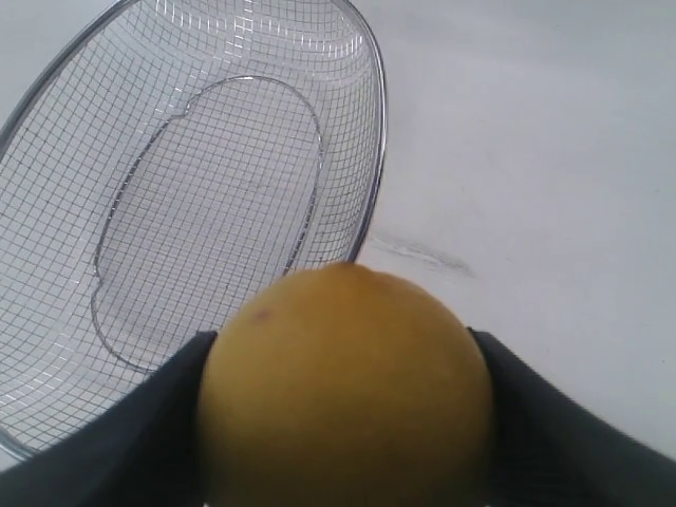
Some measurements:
Question: Is the camera more than 10 centimetres away from the point at (631, 242)? True or false?
Answer: true

Question: What's the depth of the point at (390, 62) in this frame? (Unit: centimeters) Round it. Reply in plain English.
Answer: Roughly 38 centimetres.

Question: Next: the point at (635, 342) or the point at (345, 473), which is closer to the camera? Reply in plain English.
Answer: I'd say the point at (345, 473).

Question: Which of the point at (490, 158) or the point at (394, 296) is the shorter distance from the camera? Reply in plain English.
Answer: The closer one is the point at (394, 296).

